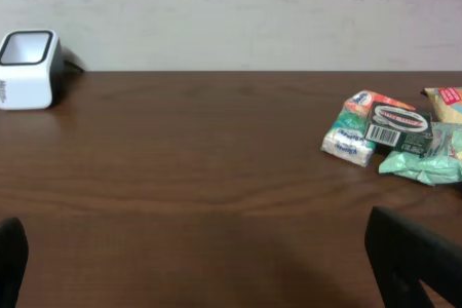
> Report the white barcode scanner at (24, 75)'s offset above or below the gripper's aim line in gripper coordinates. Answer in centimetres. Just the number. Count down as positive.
6.2
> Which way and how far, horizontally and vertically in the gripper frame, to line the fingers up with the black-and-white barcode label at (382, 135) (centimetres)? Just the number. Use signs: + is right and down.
(21.4, 9.6)
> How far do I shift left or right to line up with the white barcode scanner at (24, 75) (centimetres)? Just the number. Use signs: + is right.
-23.2
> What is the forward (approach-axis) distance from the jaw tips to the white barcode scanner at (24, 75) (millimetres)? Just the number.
373
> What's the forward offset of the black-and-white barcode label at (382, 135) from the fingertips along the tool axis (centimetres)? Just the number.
26.0
